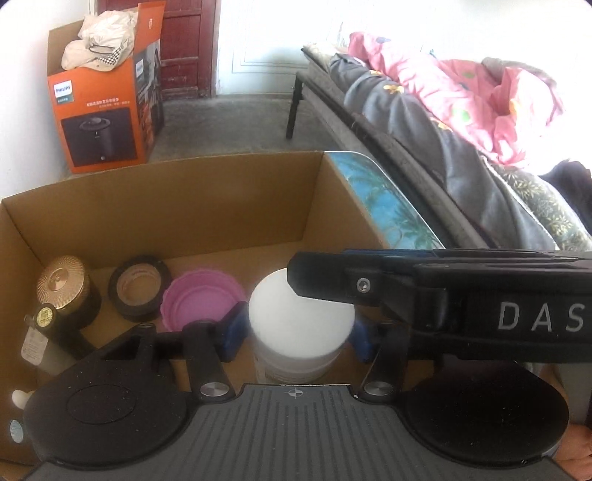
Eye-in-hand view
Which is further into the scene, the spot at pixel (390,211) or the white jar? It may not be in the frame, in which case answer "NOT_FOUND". the spot at pixel (390,211)
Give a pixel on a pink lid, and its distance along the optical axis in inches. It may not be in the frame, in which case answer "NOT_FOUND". (202,301), 8.4 inches
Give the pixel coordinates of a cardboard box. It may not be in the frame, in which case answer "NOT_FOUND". (167,207)
